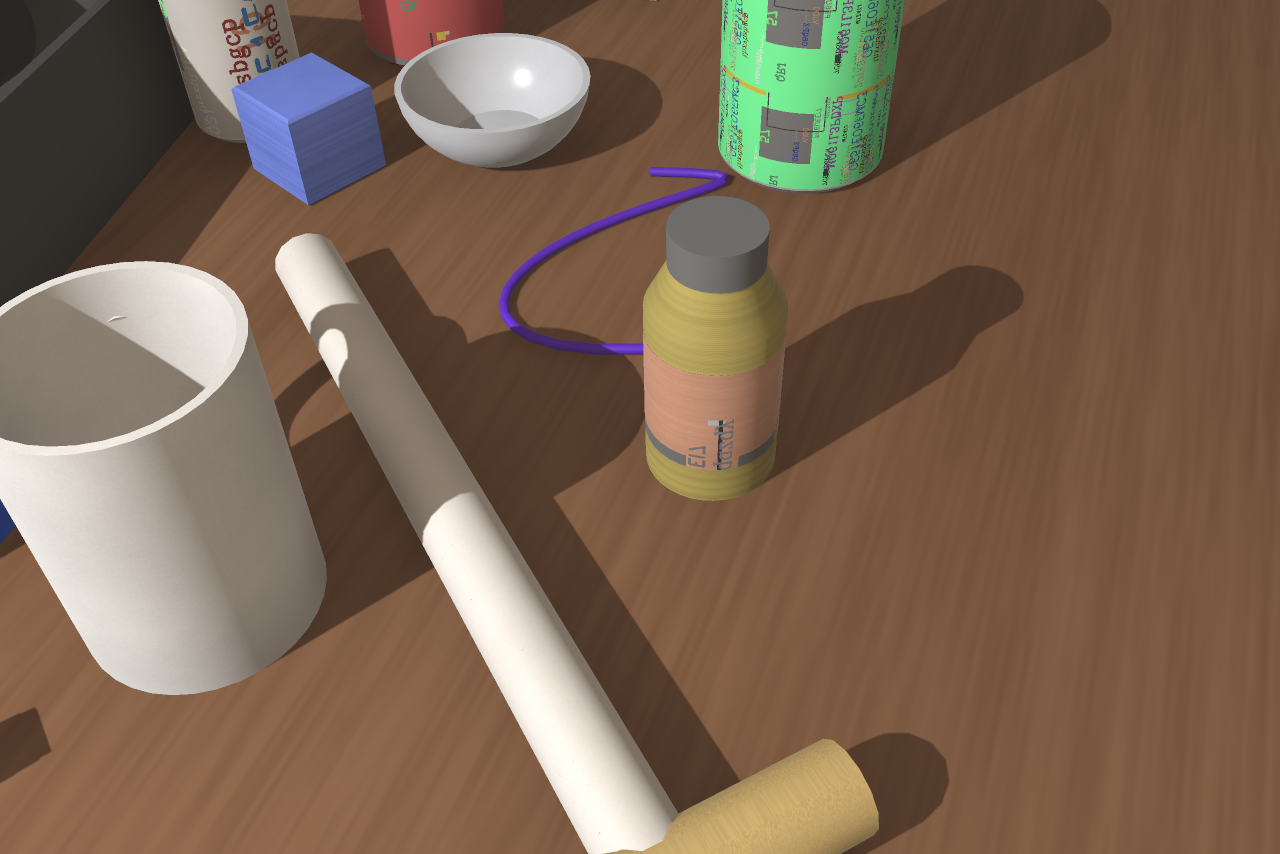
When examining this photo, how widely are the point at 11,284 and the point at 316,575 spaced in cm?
19.8

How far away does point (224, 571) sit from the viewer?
0.331 meters

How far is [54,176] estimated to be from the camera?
48.6 centimetres

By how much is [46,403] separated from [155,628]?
0.072m

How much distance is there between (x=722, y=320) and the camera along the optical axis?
0.357 meters

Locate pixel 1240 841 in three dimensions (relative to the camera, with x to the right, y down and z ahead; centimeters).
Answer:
(15.7, 10.8, 32.0)

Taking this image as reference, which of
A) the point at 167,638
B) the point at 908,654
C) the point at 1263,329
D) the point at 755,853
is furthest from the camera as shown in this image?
the point at 1263,329

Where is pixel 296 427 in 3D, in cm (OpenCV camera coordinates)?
(-12.2, 0.0, 43.5)

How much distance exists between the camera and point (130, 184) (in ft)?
1.766

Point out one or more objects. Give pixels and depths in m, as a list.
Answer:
- mug (164, 502): 0.305 m
- bottle (713, 352): 0.360 m

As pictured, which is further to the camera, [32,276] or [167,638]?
[32,276]

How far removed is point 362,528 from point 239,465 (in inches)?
3.45

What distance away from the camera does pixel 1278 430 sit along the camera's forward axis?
1.394 ft

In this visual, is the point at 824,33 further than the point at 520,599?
Yes

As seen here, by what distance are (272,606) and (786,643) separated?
0.151 m

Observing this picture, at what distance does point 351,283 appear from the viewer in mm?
457

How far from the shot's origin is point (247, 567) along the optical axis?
0.336m

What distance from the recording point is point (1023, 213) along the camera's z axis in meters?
0.517
